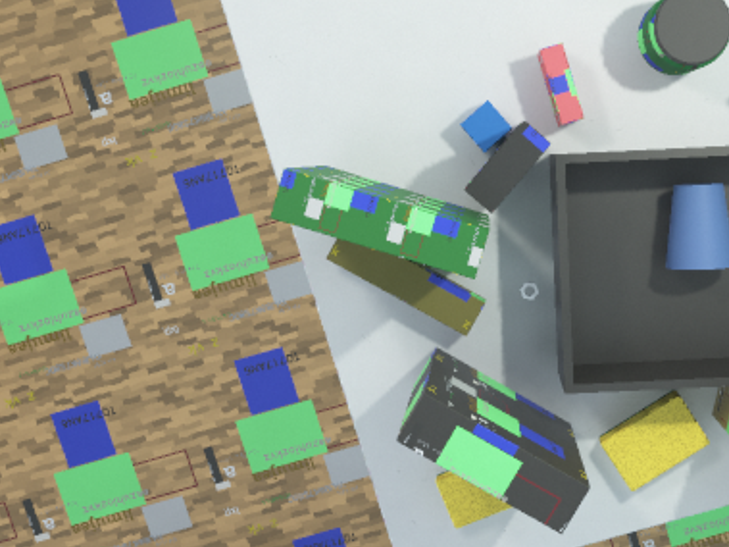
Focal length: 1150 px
**Question:** Can you tell how far the cup at <699, 228> is from the camera?
**Answer:** ~4.1 feet

**Question:** Figure out whether the spot at pixel <579, 185> or the box at <495, 440> is nearer the camera.
**Answer:** the box at <495, 440>

**Question:** What's the straight distance from the cup at <699, 228> over to the box at <495, 440>?
**Answer:** ~1.2 feet

**Question:** Kindly provide the distance between the spot at pixel <547, 72> and the spot at pixel <441, 361>.
**Answer:** ~1.1 feet

**Question:** Can you tell how far the spot at pixel <593, 249> is from the camera?
**Answer:** ~4.4 feet

**Question:** Does the spot at pixel <656, 449> sit beyond the 2 feet mark from the camera? Reply YES or NO.
**Answer:** YES

**Question:** Estimate depth: the spot at pixel <547, 72>.
**Answer:** ~4.1 feet

